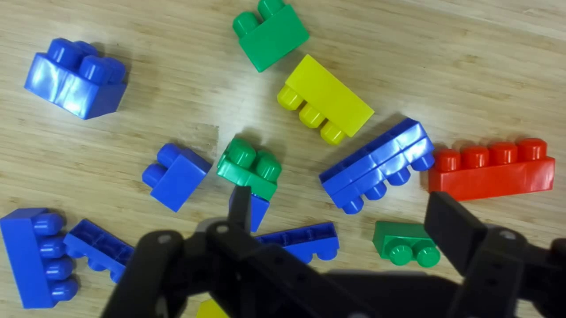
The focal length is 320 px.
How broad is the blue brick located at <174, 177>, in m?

0.068

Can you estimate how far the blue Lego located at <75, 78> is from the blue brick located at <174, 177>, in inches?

5.3

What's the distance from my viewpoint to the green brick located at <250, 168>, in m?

0.342

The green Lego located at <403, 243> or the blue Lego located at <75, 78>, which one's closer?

blue Lego

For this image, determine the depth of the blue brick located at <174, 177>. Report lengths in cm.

36.3

